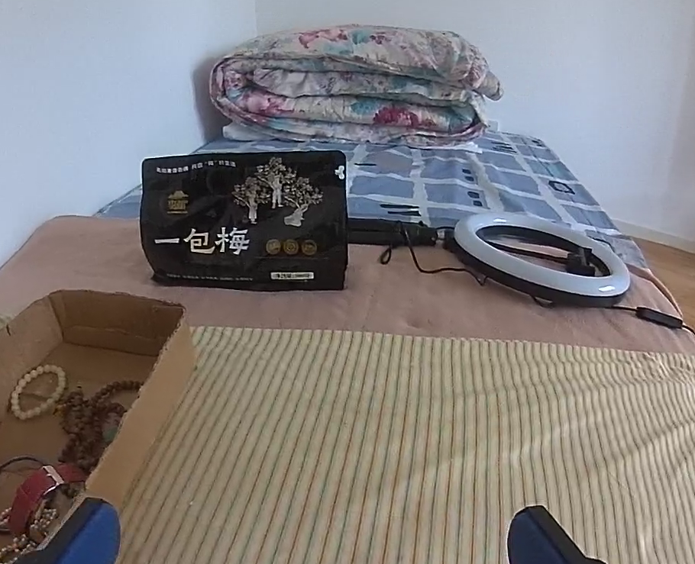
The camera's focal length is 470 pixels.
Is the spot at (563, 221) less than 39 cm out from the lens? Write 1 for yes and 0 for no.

0

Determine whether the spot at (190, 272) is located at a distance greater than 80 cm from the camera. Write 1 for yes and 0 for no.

0

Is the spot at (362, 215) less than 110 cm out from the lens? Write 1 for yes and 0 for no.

1

